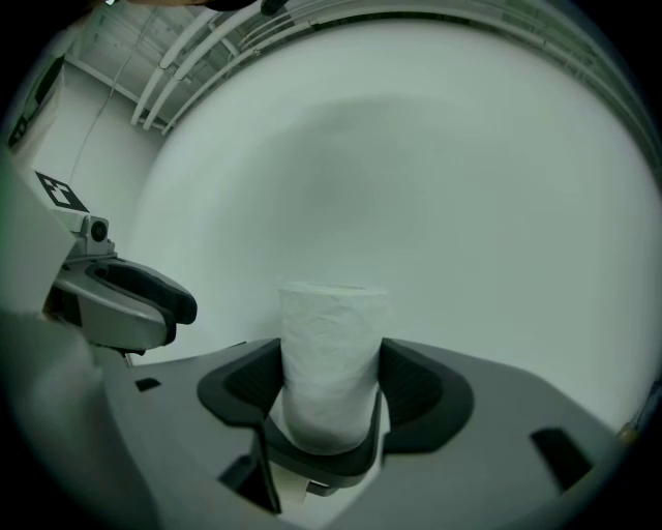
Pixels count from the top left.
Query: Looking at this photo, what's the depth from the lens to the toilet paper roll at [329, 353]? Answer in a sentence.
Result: From the lens, the toilet paper roll at [329, 353] is about 62 millimetres away.
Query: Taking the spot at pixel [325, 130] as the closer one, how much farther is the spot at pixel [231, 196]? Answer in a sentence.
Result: The difference in camera distance, the spot at pixel [231, 196] minus the spot at pixel [325, 130], is 38 millimetres.
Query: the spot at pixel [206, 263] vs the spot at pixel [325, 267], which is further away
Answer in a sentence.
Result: Of the spot at pixel [206, 263] and the spot at pixel [325, 267], the more remote from the camera is the spot at pixel [206, 263].
